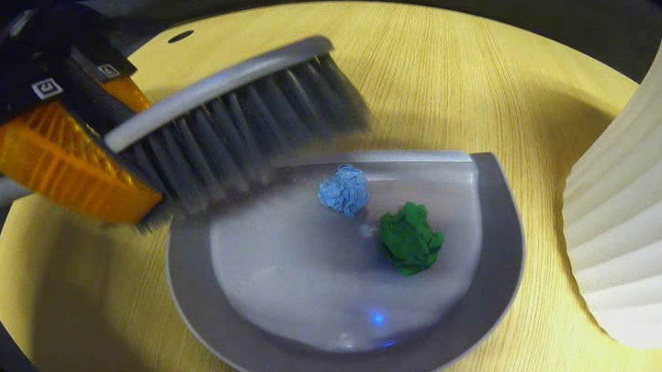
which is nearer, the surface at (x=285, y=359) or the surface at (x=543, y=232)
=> surface at (x=285, y=359)
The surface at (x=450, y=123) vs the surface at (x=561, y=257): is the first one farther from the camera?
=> yes
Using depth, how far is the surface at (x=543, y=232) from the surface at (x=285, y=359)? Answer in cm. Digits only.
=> 19.1
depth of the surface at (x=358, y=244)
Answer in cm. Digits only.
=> 16.6
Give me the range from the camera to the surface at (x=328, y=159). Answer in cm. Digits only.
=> 18.3
